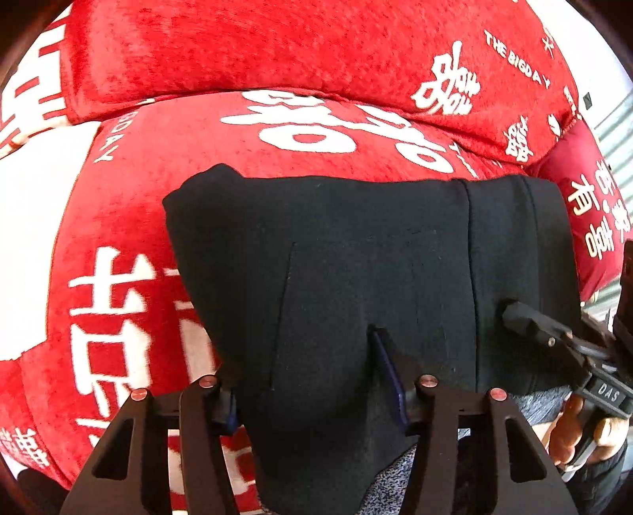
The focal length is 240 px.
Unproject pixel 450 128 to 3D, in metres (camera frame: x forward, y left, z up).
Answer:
(0.416, -0.292, 0.314)

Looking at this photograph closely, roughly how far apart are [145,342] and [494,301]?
0.231 metres

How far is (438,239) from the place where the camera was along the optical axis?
0.121m

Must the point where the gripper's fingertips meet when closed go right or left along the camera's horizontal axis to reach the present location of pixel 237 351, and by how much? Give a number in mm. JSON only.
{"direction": "left", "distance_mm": 31}

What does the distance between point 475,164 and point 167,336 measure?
0.615 m

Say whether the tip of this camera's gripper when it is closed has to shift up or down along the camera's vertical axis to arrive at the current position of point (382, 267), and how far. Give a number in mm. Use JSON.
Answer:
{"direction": "up", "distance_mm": 36}

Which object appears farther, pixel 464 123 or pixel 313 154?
pixel 464 123

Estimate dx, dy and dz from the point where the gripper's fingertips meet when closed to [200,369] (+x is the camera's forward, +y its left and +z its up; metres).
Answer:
(0.008, 0.078, -0.030)

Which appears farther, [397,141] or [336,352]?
[397,141]

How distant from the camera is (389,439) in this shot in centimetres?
9.0

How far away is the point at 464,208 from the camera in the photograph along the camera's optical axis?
12.5cm

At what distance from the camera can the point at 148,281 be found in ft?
0.483

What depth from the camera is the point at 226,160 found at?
8.41 inches

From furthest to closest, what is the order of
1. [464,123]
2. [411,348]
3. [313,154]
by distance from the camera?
[464,123]
[313,154]
[411,348]

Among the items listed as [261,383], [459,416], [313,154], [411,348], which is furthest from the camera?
[313,154]

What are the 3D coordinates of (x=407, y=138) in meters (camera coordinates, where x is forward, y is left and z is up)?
(0.348, -0.151, 0.224)

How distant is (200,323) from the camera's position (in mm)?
150

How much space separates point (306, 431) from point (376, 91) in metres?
0.465

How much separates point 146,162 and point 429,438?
0.299m

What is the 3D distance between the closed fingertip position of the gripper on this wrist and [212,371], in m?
0.078

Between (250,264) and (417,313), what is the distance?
8.0cm

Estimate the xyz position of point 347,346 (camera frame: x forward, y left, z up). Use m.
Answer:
(0.095, -0.012, -0.031)

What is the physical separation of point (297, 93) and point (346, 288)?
37.7cm

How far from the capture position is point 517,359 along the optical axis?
121 mm

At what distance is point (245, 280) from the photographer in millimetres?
92

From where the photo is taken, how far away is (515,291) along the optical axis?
0.125 meters

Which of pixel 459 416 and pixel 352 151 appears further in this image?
pixel 352 151
